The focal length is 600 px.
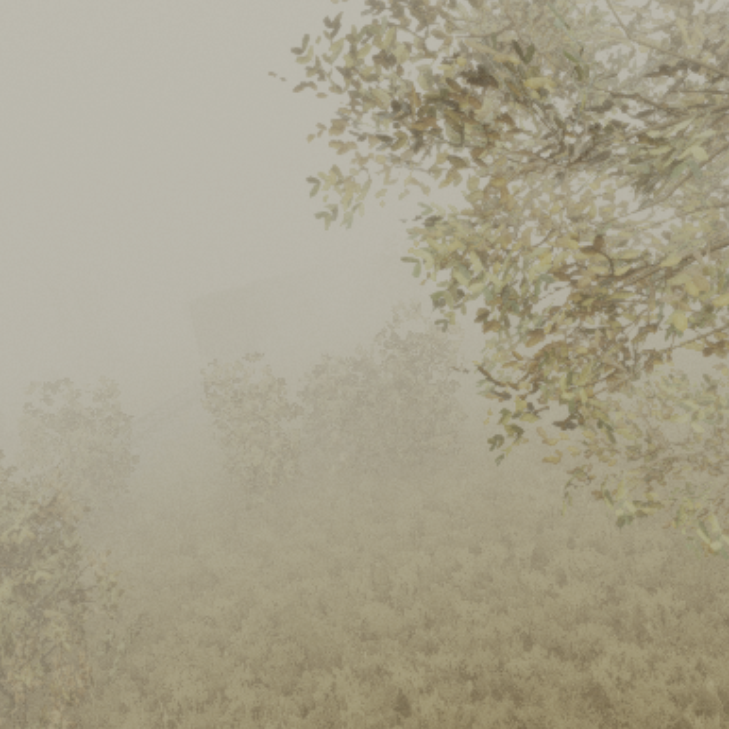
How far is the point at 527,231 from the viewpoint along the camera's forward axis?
3.98m

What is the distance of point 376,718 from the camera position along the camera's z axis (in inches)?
356

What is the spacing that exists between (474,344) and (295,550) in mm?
21430

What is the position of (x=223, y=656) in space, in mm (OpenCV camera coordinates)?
(-2469, 4899, 11181)

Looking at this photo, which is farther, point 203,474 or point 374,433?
point 203,474

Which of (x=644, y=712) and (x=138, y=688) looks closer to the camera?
(x=644, y=712)

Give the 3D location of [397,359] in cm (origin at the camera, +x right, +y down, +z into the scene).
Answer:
(85, -24, 1679)

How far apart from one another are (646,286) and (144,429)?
25.5 m

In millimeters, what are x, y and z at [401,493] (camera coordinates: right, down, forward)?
(883, 3180, 16309)

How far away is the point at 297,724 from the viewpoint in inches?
367

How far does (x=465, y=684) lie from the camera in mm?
9977

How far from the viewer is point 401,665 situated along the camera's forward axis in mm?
9623

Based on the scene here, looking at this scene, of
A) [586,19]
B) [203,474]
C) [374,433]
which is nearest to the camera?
[586,19]

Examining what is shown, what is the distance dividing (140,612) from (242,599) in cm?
222

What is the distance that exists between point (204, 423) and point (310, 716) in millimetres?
17609

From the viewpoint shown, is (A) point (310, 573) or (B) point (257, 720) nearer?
(B) point (257, 720)

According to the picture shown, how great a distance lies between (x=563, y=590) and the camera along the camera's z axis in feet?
35.0

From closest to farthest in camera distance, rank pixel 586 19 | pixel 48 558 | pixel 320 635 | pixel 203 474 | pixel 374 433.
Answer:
pixel 586 19, pixel 48 558, pixel 320 635, pixel 374 433, pixel 203 474

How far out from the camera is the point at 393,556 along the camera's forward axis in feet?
42.2

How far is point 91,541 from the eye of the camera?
17093 mm

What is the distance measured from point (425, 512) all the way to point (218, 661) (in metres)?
5.81

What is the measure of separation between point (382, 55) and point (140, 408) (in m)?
31.7
